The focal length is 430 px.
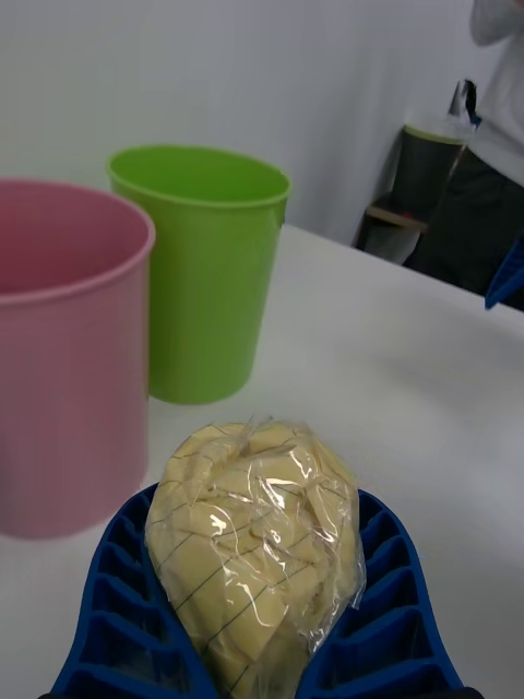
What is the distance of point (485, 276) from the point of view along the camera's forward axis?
104.5 centimetres

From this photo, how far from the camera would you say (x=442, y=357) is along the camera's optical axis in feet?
1.96

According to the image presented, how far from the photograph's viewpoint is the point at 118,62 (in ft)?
1.42

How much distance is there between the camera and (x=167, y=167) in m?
0.44

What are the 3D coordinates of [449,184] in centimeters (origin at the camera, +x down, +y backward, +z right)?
(-40.7, -103.4, 45.7)

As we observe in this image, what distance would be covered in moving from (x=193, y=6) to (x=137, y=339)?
43.6 cm

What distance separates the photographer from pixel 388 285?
74.8cm

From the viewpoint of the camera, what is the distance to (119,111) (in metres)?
0.46

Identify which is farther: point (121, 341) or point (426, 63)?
point (426, 63)

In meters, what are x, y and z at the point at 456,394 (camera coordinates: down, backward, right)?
(0.054, -0.535, 0.246)

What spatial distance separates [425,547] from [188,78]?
0.58 meters

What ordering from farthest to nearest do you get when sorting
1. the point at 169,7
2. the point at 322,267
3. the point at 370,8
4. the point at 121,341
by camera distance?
the point at 370,8 > the point at 322,267 > the point at 169,7 > the point at 121,341

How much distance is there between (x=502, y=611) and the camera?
334mm

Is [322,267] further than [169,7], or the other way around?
[322,267]

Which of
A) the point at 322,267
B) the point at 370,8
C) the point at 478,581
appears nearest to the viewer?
the point at 478,581

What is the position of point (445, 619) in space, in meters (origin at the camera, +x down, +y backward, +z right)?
(0.203, -0.323, 0.141)

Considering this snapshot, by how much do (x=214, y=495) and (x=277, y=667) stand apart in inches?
1.36

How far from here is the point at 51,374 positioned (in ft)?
0.77

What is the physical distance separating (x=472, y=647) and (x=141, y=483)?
0.941 ft

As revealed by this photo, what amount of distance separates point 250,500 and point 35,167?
0.43 metres

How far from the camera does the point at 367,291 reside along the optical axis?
2.359 feet

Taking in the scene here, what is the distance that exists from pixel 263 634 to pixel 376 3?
1.12 m

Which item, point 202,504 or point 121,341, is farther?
point 121,341
